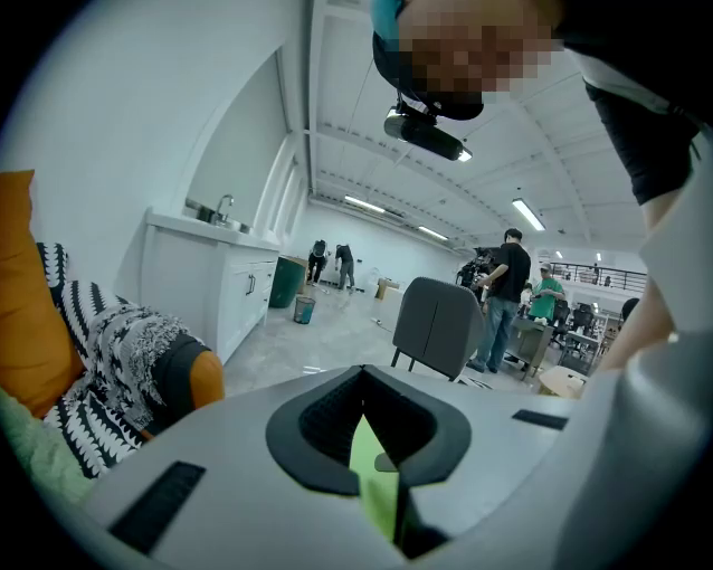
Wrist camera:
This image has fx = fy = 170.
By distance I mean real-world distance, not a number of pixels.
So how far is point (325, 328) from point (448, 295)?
1.52 m
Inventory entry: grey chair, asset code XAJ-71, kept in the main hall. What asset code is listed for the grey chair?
XAJ-71
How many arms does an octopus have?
Eight
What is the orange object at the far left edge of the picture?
A cushion
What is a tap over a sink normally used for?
Running water for washing
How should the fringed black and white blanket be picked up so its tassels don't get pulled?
Gently, by the woven body
